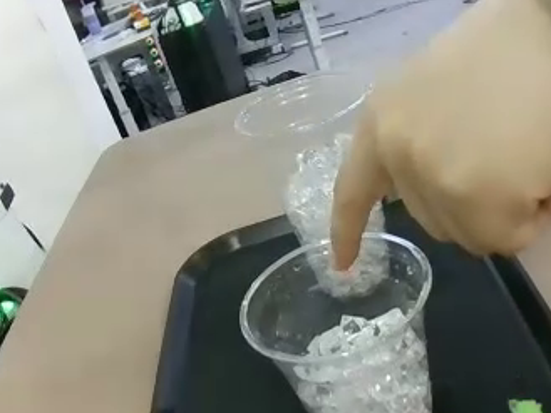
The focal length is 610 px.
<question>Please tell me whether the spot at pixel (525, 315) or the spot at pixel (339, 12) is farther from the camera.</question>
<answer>the spot at pixel (339, 12)</answer>
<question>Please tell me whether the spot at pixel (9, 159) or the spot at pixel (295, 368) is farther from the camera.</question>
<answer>the spot at pixel (9, 159)</answer>
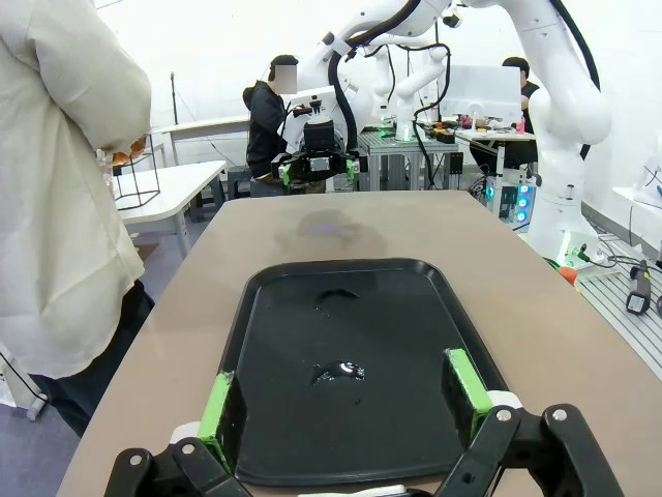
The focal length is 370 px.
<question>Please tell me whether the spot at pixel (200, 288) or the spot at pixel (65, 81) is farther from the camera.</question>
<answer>the spot at pixel (200, 288)</answer>
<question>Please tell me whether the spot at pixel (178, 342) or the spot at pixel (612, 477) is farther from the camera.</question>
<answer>the spot at pixel (178, 342)</answer>
